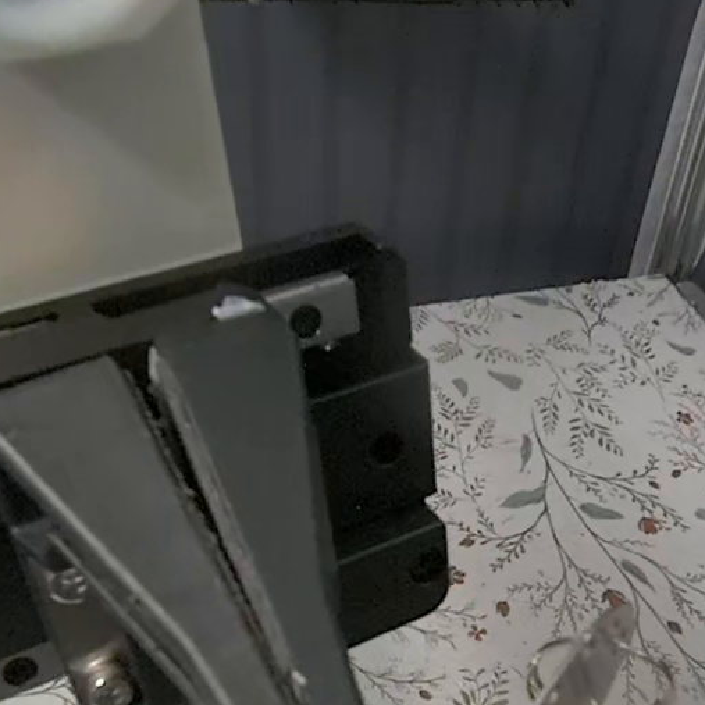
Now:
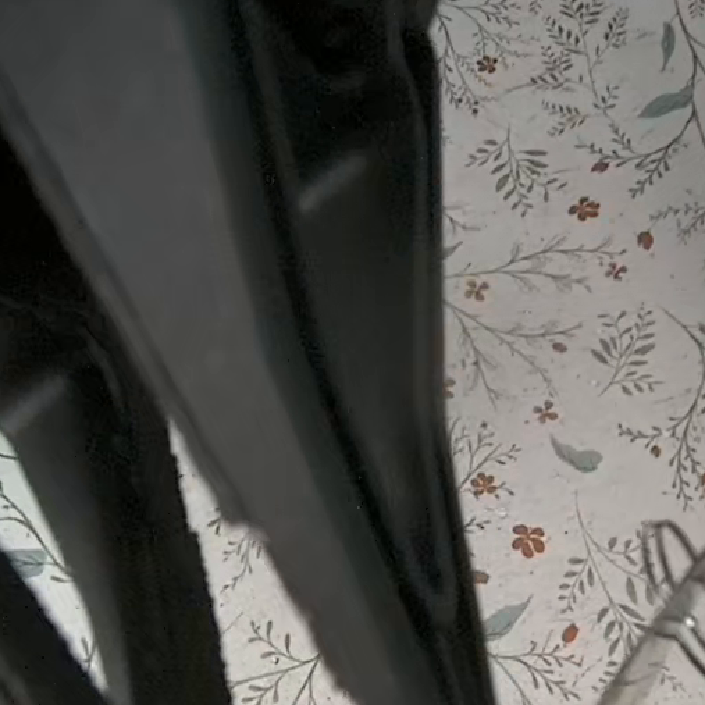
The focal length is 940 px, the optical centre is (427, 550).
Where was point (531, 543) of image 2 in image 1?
out of view
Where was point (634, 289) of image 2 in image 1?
[492, 650]
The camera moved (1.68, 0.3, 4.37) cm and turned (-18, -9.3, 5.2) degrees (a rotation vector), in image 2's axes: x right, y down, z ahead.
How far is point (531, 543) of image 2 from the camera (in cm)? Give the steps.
Same point in image 1: out of view, so can't triangulate
Depth by eye ≈ 44.6 cm
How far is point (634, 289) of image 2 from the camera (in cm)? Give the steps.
Same point in image 1: (492, 650)
Lens distortion: small, but non-square pixels can throw off triangulation
Depth by eye ≈ 50.3 cm
